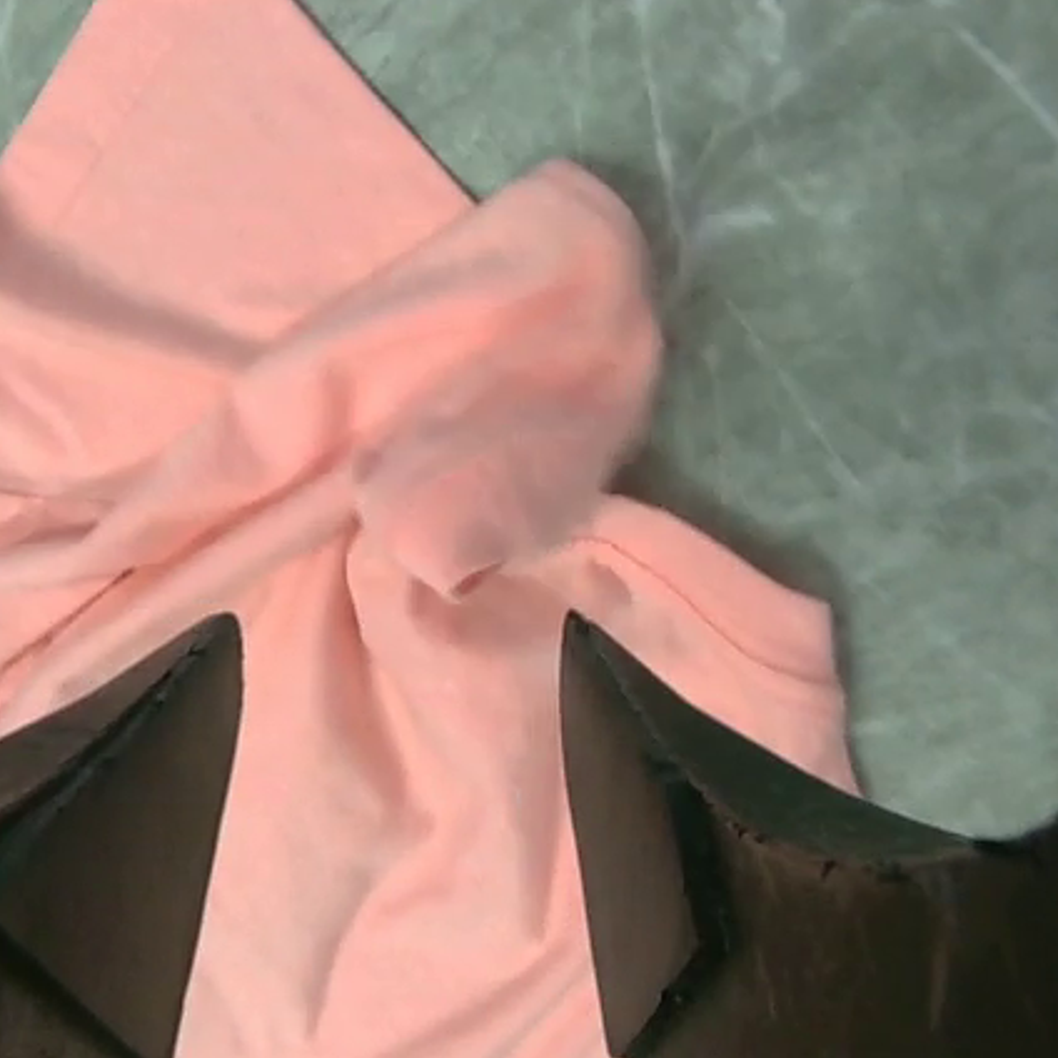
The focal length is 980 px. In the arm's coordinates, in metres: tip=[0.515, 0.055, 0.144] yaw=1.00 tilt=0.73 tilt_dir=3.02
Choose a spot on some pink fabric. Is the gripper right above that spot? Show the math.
Pink fabric: at (293, 388)
Spot straight below the gripper: (552, 515)
Error right in the image ~ -0.078 m
Error up in the image ~ 0.025 m
Image right, in the arm's axes = (cos(yaw), sin(yaw)) = (cos(1.00), sin(1.00)) = (0.540, 0.841)
Image up, in the arm's axes = (-sin(yaw), cos(yaw)) = (-0.841, 0.540)
Move = error right * image right + error up * image up = -0.078 * (0.540, 0.841) + 0.025 * (-0.841, 0.540) = (-0.063, -0.052) m
New position = tip + move = (0.515, 0.055) + (-0.063, -0.052) = (0.452, 0.003) m
Length of the move = sqrt((-0.063)**2 + (-0.052)**2) = 0.082 m
Lined up (within 0.02 m)? 0.082 >= 0.02, so no
